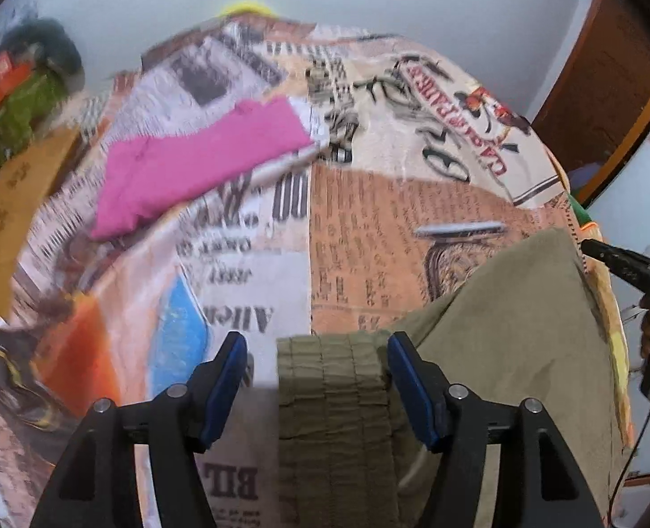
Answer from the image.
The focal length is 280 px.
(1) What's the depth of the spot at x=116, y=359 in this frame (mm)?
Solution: 153mm.
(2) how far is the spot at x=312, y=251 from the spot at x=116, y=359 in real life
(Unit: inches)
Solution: 6.9in.
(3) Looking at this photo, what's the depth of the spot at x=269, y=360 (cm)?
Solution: 14.4cm.
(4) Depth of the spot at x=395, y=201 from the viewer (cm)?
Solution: 26.2cm.
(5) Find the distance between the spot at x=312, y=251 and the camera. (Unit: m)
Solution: 0.203m.
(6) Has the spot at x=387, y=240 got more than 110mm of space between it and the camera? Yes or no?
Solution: Yes.
